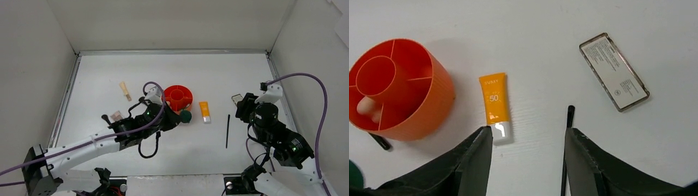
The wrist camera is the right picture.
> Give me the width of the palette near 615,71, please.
5.3 centimeters
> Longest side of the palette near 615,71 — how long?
12.9 centimeters
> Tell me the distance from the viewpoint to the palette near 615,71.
43.6 centimeters
